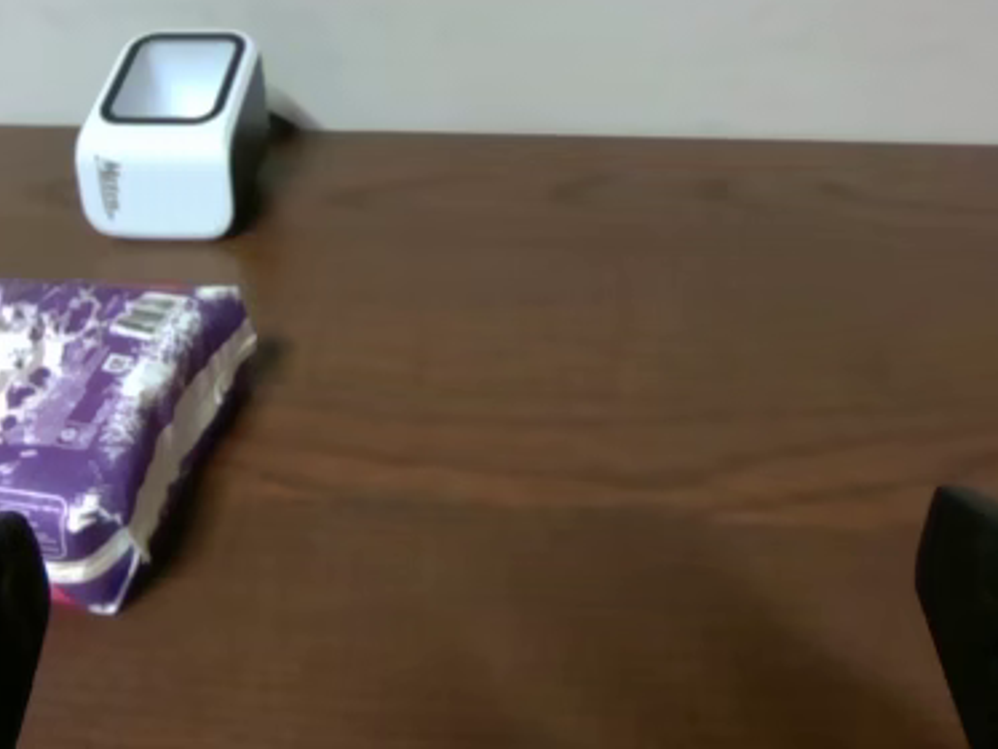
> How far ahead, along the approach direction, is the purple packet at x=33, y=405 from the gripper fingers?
164 mm.
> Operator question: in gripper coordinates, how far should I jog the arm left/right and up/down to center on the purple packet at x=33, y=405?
Left by 141 mm, then down by 88 mm.
